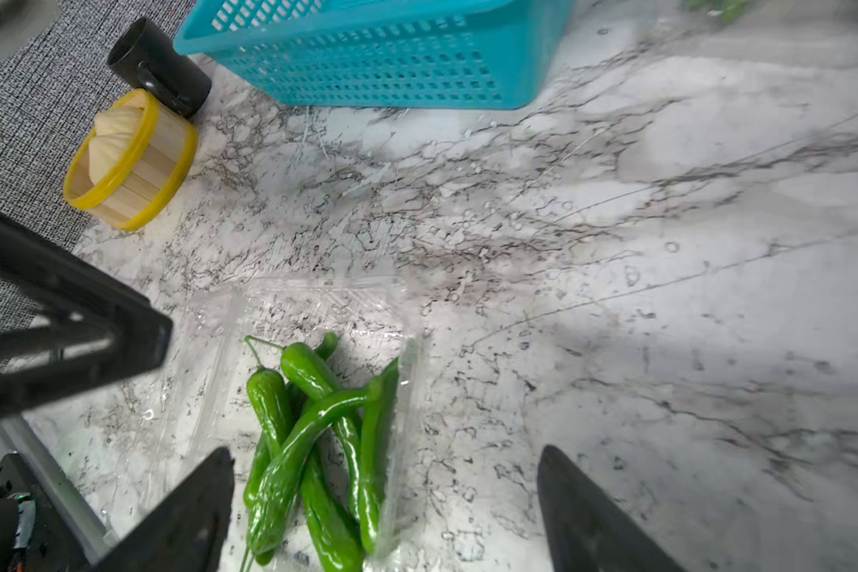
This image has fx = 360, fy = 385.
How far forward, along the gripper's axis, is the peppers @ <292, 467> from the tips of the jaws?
Measured along the approach axis, the fingertips are short of the peppers @ <292, 467> by 0.066 m.
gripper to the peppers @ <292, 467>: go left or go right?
Aligning the TCP with the peppers @ <292, 467> requires a shift to the left.
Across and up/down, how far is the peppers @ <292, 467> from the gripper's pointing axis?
The sideways and vertical offset from the gripper's axis to the peppers @ <292, 467> is 0.051 m left and 0.090 m down.
